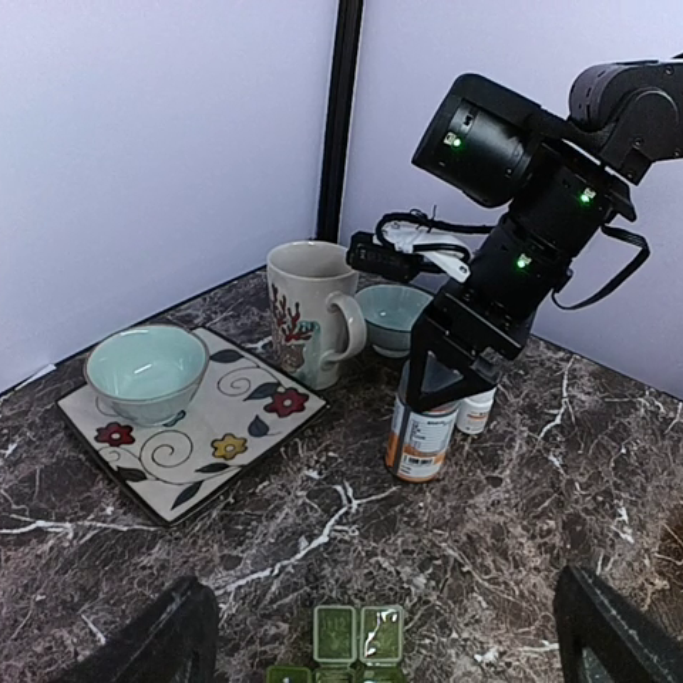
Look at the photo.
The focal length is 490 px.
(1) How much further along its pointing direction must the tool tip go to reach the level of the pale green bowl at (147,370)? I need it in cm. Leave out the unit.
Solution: 33
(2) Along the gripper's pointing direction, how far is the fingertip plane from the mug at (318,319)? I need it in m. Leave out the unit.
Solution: 0.37
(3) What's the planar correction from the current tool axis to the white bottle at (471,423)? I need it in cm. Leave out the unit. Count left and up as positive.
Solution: (-9, -18)
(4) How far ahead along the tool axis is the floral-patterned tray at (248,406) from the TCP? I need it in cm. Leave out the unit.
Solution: 34
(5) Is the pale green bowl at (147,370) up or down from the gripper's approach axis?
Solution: down
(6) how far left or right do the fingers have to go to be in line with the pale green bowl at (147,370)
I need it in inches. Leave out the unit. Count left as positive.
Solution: 9
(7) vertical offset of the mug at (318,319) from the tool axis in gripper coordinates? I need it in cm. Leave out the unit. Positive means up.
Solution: -8
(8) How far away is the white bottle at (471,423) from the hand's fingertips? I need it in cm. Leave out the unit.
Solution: 40
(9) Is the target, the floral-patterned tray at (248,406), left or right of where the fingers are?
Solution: left
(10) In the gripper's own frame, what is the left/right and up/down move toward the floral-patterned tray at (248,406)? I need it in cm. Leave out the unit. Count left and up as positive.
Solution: (13, -16)
